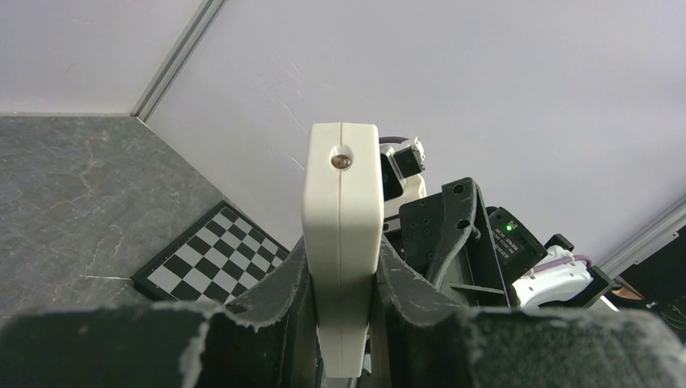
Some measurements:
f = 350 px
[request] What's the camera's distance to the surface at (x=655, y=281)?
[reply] 0.757 metres from the camera.
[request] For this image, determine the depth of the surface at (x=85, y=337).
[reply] About 0.033 metres from the camera.
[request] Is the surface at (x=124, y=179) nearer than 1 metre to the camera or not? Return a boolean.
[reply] True
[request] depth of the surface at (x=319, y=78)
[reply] Depth: 0.765 metres.
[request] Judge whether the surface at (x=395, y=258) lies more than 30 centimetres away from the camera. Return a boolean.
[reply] False
